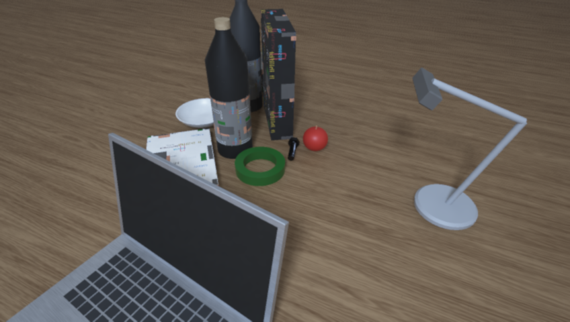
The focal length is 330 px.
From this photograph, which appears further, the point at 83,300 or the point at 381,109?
the point at 381,109

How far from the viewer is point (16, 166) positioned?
0.78 meters

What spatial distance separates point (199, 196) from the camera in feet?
1.45

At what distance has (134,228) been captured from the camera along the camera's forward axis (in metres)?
0.57

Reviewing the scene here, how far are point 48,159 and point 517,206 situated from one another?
1057 millimetres

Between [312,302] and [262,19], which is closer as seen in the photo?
[312,302]

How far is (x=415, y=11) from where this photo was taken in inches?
74.09

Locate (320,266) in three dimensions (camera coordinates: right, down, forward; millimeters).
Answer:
(61, 182, 572)

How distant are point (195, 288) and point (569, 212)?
74.2 centimetres

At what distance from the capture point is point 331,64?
1265 millimetres

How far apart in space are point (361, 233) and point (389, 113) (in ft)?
1.57

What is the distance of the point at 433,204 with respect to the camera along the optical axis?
2.183 ft

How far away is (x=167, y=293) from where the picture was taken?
1.700 ft

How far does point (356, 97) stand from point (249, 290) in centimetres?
76.5

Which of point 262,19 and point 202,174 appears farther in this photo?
point 262,19

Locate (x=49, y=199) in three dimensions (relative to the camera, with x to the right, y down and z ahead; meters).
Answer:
(-0.490, 0.080, 0.692)

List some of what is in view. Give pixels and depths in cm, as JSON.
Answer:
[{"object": "bowl", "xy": [196, 113], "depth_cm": 96.0}, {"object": "bottle", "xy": [228, 91], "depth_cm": 69.3}, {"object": "bolt", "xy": [292, 147], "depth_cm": 81.0}]

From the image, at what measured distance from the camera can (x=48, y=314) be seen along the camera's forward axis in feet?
1.61
